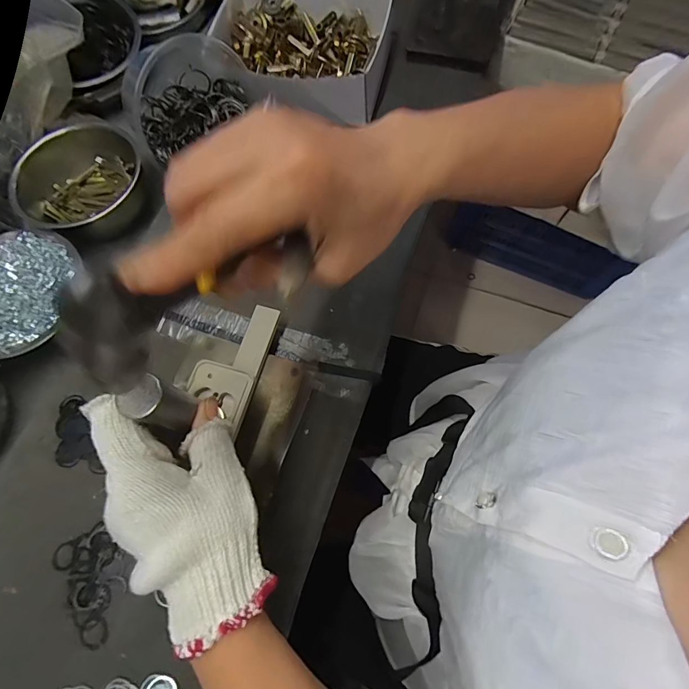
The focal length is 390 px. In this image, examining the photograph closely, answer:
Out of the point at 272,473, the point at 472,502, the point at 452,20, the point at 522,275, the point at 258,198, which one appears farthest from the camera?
the point at 522,275

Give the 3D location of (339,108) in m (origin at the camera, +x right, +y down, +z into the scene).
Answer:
(-0.006, -0.268, 0.451)

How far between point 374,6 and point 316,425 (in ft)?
1.603

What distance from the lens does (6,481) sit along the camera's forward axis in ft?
1.137

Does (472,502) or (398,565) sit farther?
(398,565)

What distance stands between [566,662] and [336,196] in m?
0.212

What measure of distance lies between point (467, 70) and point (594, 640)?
0.581 metres

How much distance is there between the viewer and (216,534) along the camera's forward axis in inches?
8.52

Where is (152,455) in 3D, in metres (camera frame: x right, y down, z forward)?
(-0.108, 0.062, 0.220)

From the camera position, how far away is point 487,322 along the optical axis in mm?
1257

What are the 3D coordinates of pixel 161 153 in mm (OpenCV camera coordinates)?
(-184, -192, 397)

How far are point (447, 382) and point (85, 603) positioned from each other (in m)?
0.386

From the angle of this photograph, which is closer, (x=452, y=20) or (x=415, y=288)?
(x=452, y=20)

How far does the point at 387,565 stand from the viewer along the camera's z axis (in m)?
0.369

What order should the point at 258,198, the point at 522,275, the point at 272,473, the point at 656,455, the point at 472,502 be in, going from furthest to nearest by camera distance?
the point at 522,275
the point at 272,473
the point at 472,502
the point at 656,455
the point at 258,198

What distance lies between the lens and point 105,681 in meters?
0.294

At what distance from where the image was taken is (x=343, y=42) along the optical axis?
471 mm

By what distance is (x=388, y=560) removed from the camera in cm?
36.9

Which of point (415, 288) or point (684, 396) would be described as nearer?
point (684, 396)

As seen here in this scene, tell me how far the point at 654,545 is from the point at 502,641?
0.082 meters

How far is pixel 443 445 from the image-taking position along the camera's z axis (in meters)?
0.373

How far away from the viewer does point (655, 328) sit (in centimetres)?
19.8

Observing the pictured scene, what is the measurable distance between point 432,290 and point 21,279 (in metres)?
1.026
